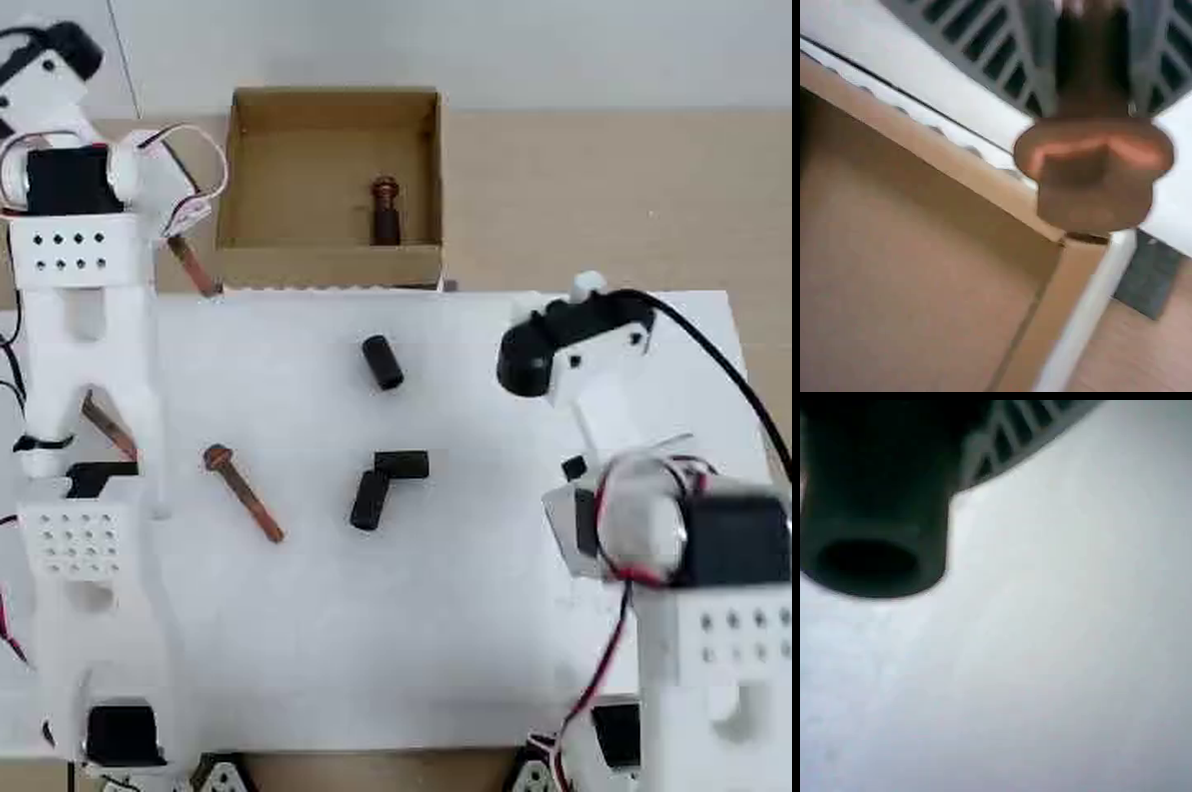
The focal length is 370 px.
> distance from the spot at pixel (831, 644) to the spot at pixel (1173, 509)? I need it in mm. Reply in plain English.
~243 millimeters
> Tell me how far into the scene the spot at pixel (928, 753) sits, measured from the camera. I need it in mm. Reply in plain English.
I'd say 256 millimeters.
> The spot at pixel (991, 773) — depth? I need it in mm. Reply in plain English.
It's roughly 258 millimeters from the lens.
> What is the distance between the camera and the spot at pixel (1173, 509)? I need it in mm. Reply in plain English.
About 243 millimeters from the camera.
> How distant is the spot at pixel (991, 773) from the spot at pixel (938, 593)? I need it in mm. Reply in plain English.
I get 129 millimeters.
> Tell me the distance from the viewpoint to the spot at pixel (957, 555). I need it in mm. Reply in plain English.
I'd estimate 245 millimeters.
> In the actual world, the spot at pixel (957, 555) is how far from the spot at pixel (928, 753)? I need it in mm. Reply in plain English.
About 135 millimeters.
